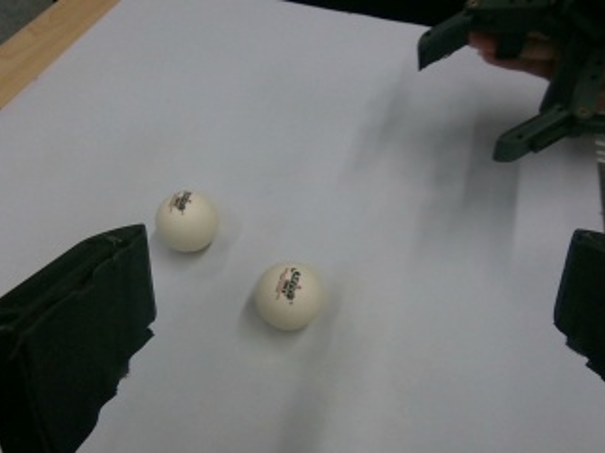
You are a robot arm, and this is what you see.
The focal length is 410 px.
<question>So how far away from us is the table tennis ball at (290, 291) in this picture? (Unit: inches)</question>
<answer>9 in</answer>
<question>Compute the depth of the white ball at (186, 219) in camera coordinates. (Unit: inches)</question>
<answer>10 in</answer>
